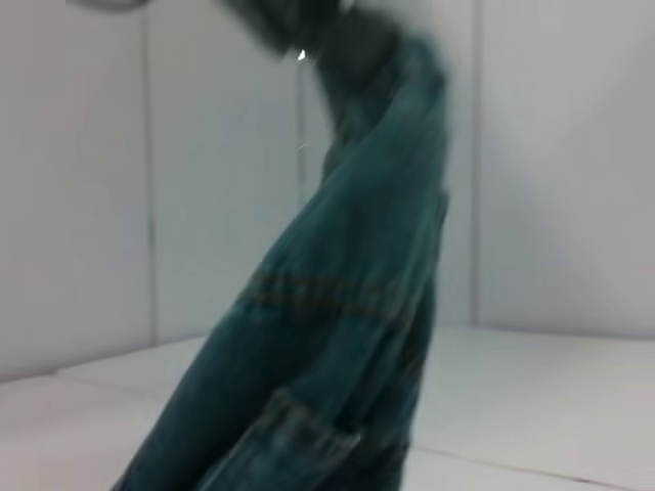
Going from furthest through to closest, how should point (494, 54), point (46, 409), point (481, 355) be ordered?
point (494, 54)
point (481, 355)
point (46, 409)

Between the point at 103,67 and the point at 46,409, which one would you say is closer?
the point at 46,409

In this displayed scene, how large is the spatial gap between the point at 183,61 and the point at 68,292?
1.448 feet

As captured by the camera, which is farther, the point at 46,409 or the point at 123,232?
the point at 123,232

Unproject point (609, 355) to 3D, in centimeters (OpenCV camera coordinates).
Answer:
(39.2, 15.4, 88.9)

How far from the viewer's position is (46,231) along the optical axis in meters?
0.88

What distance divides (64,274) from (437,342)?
0.58 meters

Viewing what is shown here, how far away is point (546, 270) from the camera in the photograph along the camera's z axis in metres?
1.05

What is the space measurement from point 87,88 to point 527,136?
711 mm

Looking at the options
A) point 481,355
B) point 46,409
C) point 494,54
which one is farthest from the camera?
point 494,54

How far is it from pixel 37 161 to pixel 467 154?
704 mm

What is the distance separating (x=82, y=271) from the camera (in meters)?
0.92

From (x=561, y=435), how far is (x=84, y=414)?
482 millimetres

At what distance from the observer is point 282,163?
4.208 ft

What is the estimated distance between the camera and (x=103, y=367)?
89.6cm

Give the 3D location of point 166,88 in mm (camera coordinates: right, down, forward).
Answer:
(-281, -267, 1047)

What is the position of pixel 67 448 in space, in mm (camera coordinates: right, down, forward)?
(-238, 180, 559)

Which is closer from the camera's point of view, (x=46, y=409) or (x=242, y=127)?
(x=46, y=409)

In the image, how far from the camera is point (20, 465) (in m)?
0.52

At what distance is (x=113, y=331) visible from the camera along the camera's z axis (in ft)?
3.17

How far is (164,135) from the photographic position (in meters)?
1.04

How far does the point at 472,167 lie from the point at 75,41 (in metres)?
0.68

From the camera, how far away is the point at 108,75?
95.7 cm
